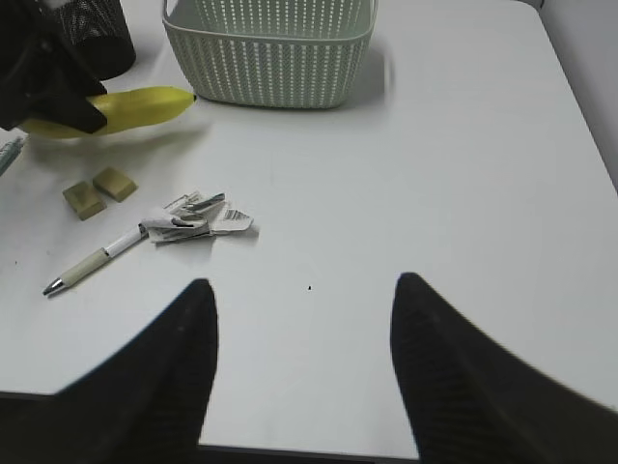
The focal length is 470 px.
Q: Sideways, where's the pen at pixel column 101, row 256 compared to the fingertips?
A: 0.162 metres left.
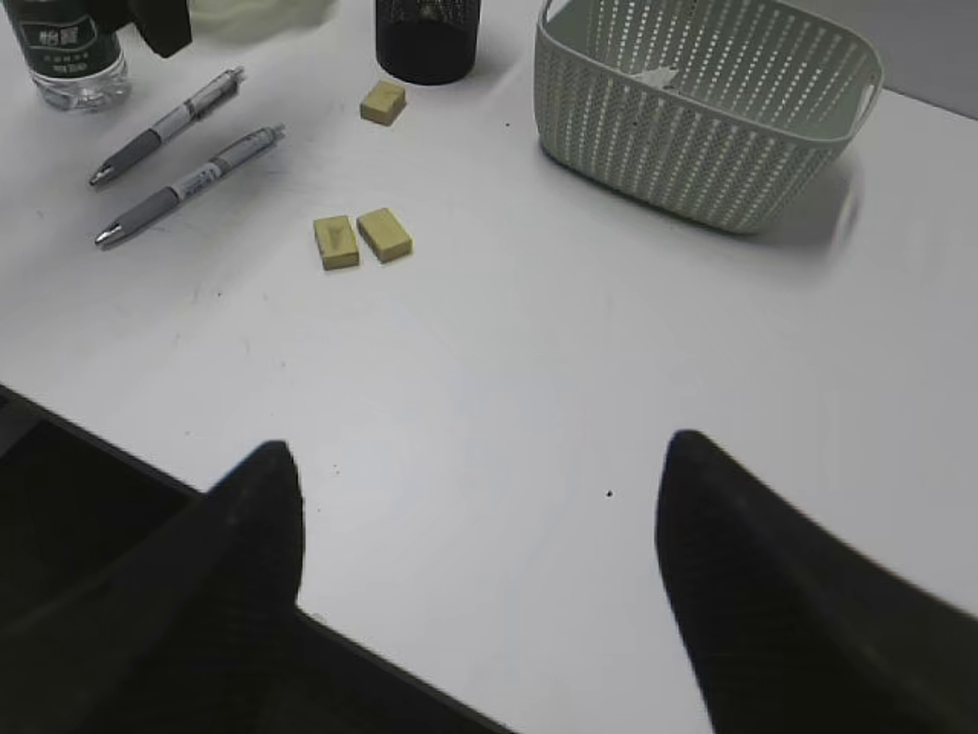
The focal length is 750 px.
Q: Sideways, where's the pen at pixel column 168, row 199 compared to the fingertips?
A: 0.185 metres left.
